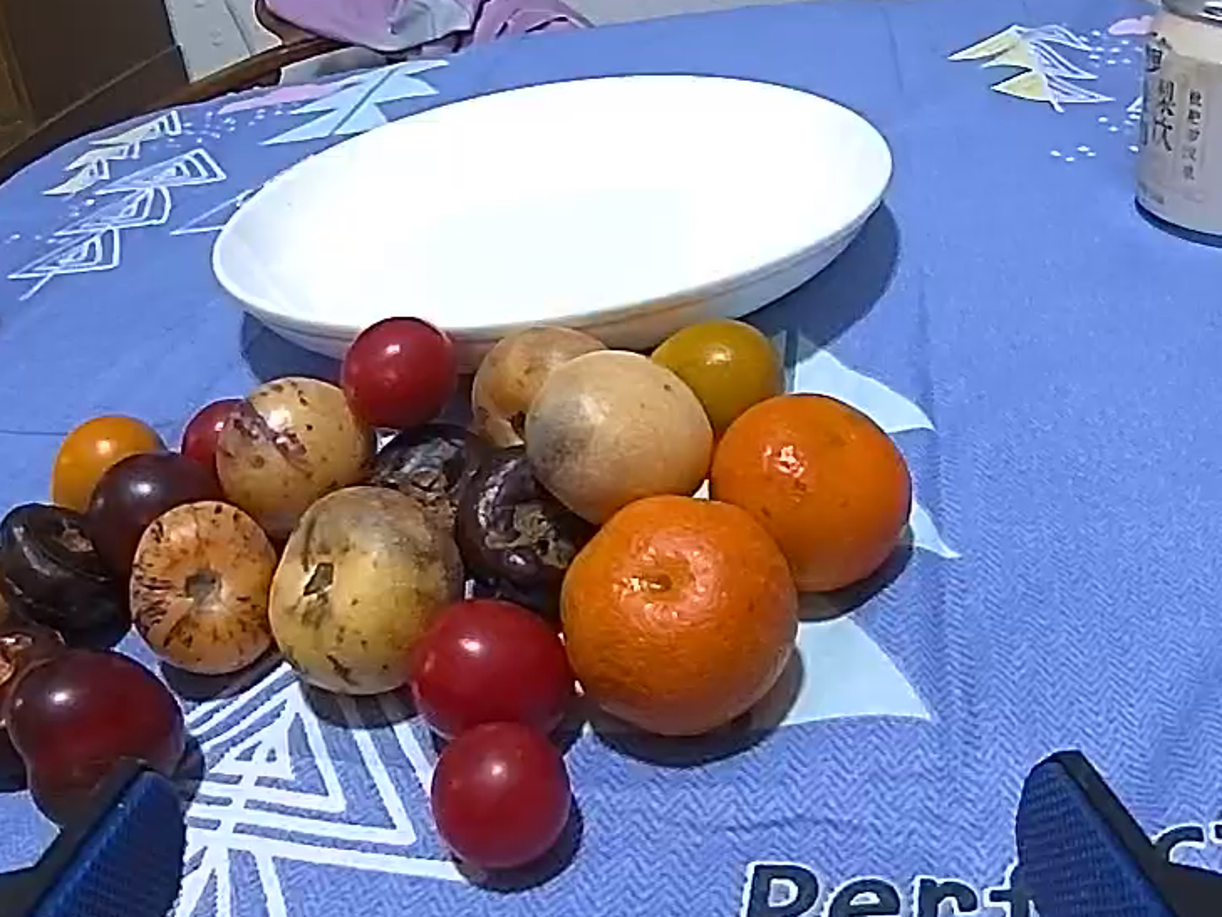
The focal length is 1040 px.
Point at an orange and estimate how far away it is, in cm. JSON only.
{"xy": [679, 616], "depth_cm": 18.7}
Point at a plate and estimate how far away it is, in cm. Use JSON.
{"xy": [559, 210], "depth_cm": 42.1}
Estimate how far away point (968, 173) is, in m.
0.417
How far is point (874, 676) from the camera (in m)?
0.207
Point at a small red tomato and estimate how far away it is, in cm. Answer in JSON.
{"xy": [500, 792], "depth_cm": 17.6}
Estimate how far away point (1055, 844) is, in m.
0.098
